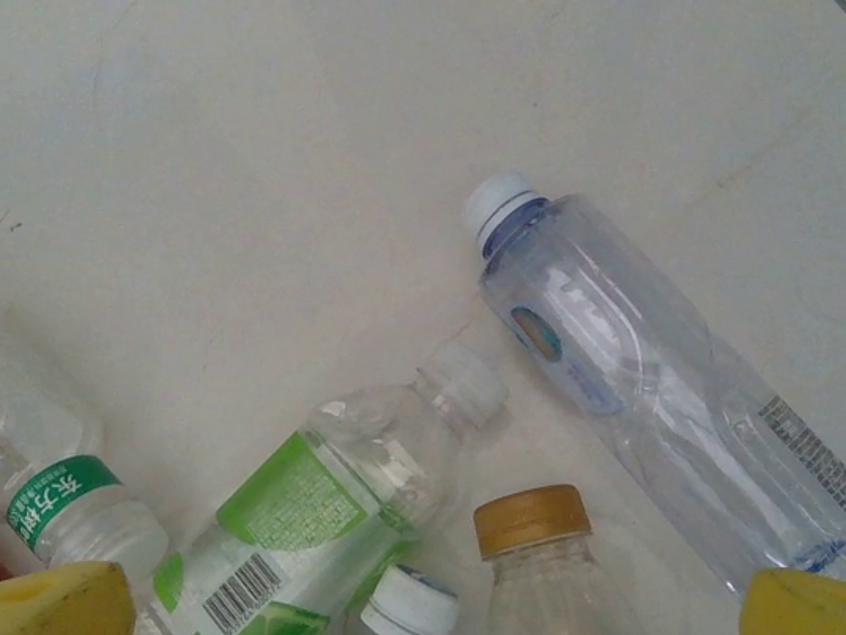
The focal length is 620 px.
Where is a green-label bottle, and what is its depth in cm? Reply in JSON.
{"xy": [304, 566], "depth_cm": 20.2}
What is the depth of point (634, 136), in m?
0.279
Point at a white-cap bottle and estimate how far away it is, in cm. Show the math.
Pixel: (667, 424)
Opposite edges: (605, 443), (718, 338)
Size in the image = sqrt((718 - 605)^2 + (443 - 338)^2) = 154 px
True size: about 5.2 cm
Distance = focal length * true size / size in the image = 620 * 5.2 / 154 = 20.9 cm
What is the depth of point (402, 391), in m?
0.224
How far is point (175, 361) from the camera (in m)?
0.290
